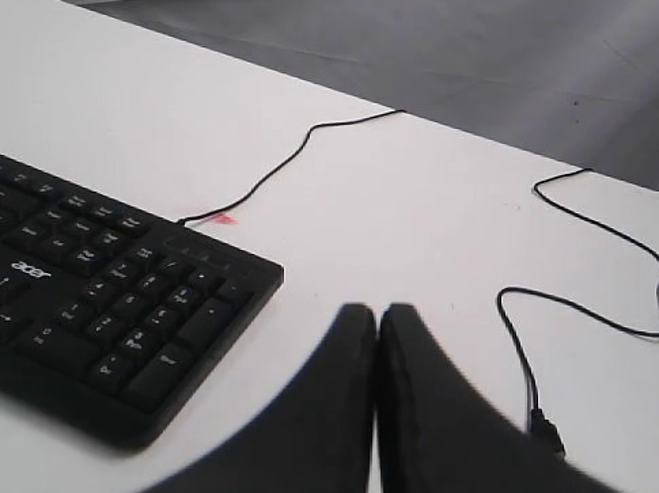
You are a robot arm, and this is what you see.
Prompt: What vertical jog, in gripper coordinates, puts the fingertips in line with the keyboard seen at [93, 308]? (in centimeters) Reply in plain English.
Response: It's 9.8 centimetres down.

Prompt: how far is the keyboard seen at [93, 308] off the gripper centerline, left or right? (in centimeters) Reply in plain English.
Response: Estimate: 13.9 centimetres to the left.

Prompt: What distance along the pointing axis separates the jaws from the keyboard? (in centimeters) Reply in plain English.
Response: About 20.2 centimetres.

